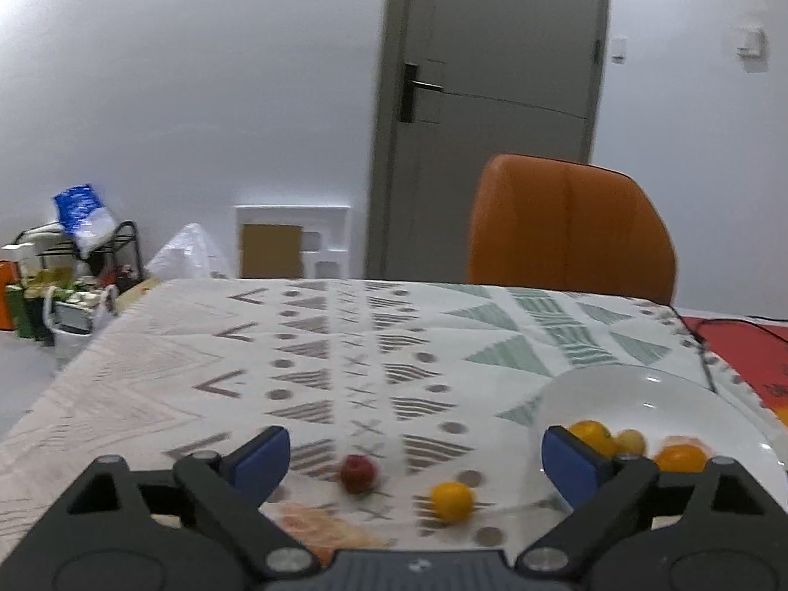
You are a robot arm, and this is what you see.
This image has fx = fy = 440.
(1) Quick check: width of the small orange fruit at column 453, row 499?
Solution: 2.5 cm.
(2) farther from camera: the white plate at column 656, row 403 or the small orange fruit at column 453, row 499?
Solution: The white plate.
